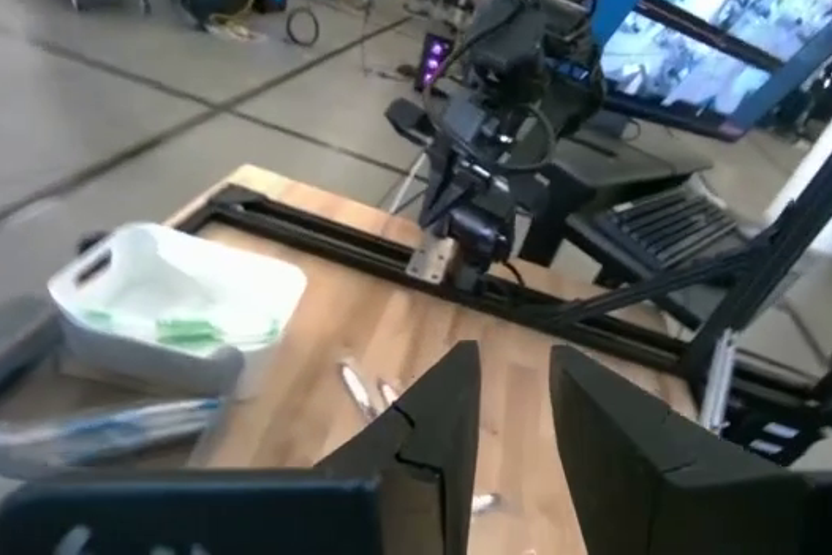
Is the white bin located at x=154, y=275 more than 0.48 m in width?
nope
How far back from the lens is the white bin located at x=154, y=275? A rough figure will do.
57 cm
